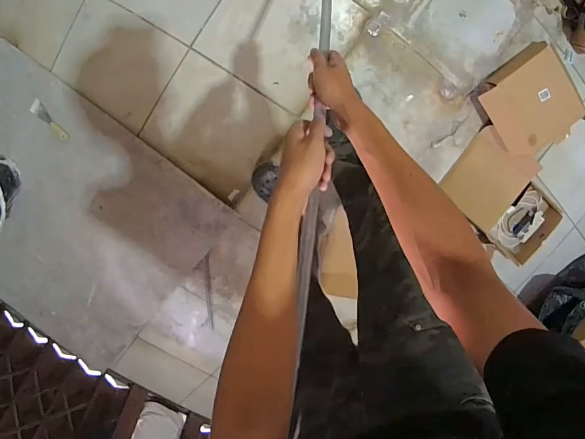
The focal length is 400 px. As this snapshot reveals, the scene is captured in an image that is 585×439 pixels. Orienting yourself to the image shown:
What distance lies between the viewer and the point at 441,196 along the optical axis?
404 mm

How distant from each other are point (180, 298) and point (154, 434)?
0.683 metres

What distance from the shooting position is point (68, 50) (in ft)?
3.517

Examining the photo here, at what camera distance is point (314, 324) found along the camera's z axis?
31.14 inches

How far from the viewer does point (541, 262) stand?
1.395 meters

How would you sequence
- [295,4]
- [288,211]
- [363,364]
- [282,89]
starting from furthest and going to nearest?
1. [282,89]
2. [295,4]
3. [363,364]
4. [288,211]

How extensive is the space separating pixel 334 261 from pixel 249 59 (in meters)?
0.750

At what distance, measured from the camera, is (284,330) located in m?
0.388

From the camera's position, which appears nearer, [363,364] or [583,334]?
[363,364]

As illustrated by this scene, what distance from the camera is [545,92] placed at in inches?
39.12

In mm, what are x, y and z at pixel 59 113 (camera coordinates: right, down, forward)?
(-785, -360, 1168)

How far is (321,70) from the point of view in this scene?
0.534 meters

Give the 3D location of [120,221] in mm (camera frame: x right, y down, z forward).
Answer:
(-625, 9, 1379)

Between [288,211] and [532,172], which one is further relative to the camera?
[532,172]

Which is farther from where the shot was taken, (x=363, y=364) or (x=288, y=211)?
(x=363, y=364)

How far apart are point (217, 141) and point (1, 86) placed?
2.732 ft

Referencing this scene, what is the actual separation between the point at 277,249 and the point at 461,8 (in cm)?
101.6

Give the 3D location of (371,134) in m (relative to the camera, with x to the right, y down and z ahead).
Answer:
(0.097, -0.101, 0.475)

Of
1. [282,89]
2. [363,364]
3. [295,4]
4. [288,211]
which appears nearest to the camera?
[288,211]

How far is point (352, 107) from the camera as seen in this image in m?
0.500

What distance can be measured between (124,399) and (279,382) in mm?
1687

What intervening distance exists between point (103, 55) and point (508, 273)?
165.4 cm

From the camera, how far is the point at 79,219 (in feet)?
4.532
